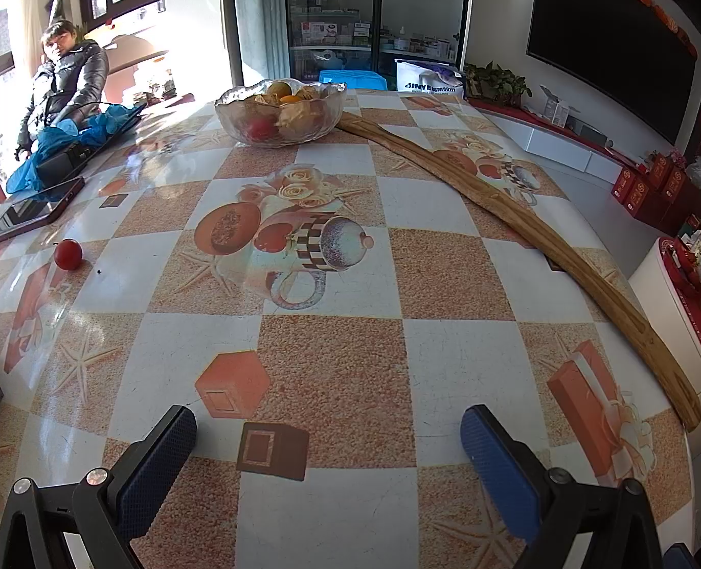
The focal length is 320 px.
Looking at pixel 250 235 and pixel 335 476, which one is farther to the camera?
pixel 250 235

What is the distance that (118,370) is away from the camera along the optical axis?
0.11 metres

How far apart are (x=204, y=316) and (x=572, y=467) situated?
0.18 meters

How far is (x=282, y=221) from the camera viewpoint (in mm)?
182

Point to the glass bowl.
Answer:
[279, 110]

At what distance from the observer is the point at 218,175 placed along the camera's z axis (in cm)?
22.3

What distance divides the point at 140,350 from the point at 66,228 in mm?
178

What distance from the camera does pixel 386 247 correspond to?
0.17 m

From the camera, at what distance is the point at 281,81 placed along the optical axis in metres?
0.28

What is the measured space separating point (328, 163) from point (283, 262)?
0.386 ft

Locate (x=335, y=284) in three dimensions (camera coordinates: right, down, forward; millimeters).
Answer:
(-7, 0, 152)

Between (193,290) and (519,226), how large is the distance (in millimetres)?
198

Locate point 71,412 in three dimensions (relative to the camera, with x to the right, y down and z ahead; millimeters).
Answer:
(-127, 55, 92)

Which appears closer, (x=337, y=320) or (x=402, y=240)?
(x=337, y=320)

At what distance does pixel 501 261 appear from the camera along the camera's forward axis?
0.17 metres

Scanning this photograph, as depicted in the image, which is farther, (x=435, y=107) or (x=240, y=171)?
(x=435, y=107)

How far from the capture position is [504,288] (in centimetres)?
15.9

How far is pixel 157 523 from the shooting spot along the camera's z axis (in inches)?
2.81
